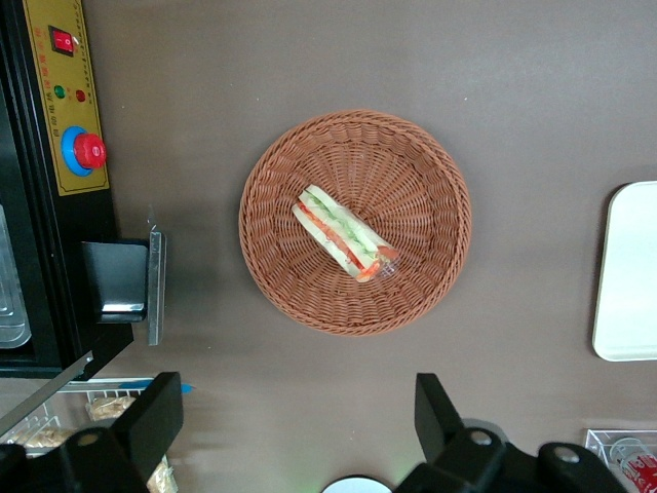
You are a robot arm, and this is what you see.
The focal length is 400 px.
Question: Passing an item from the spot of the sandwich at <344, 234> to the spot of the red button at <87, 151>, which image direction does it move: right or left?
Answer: left

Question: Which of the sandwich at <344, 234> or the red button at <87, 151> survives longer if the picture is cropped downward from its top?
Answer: the sandwich

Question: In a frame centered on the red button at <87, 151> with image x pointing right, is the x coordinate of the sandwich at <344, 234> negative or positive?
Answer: positive

